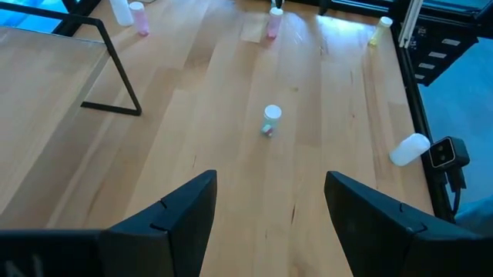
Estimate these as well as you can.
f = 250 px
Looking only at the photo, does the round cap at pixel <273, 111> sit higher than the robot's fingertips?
yes
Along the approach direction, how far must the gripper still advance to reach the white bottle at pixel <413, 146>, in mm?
276 millimeters
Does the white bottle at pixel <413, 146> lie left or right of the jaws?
right
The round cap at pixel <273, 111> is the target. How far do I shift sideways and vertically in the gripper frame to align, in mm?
27 millimeters right and 36 millimeters down
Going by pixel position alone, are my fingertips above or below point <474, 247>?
above
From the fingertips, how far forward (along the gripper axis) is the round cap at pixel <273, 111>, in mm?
291 millimeters
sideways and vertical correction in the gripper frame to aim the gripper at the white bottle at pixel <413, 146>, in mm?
254 millimeters right and 89 millimeters down
